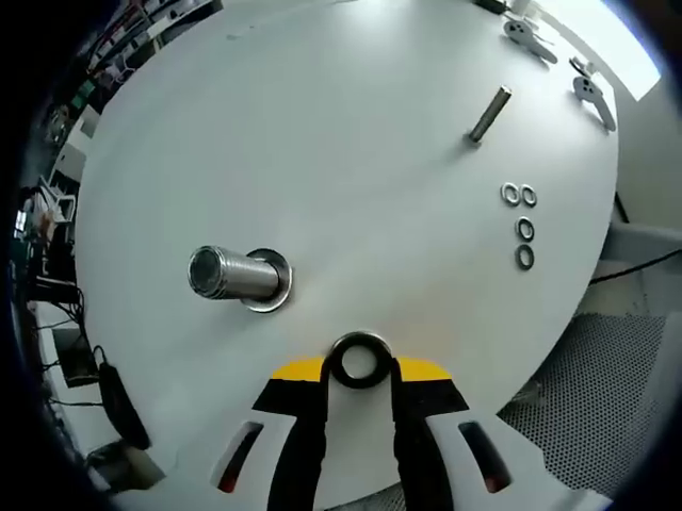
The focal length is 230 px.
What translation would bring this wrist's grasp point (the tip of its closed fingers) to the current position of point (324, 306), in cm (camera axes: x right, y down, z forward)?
(-1.6, -2.4, 0.3)

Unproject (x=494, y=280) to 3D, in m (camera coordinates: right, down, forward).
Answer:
(0.090, 0.013, 0.128)

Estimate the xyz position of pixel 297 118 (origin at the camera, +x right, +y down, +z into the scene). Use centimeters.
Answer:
(-4.7, -11.2, 14.9)

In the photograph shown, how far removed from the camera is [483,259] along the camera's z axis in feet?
0.428

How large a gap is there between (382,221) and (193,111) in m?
0.243

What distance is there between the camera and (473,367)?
0.120 meters

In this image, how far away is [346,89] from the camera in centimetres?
15.4

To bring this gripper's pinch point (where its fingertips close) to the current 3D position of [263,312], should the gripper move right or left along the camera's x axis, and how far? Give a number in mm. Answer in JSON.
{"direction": "left", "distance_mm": 51}

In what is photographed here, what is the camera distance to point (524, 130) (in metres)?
0.149

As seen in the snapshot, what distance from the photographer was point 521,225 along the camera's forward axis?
13.3cm

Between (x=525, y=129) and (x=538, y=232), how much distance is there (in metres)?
0.114

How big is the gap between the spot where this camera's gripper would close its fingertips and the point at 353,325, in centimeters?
1.3

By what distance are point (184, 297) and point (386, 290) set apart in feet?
0.470

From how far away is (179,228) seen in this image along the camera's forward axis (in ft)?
0.449

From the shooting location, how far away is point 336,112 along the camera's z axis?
14.9 cm

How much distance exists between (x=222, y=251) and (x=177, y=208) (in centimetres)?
13.1

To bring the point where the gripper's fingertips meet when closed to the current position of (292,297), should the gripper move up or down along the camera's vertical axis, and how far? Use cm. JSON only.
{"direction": "up", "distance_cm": 2.8}

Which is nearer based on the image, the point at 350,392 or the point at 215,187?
the point at 350,392

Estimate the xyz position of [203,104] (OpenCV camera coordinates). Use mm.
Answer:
(-169, -170, 159)

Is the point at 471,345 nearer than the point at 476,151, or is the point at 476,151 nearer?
the point at 471,345

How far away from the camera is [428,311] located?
4.97 inches

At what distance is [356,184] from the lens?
0.456 feet

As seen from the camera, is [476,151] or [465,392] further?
[476,151]

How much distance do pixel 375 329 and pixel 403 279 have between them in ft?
0.108

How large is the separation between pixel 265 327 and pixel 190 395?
0.101m
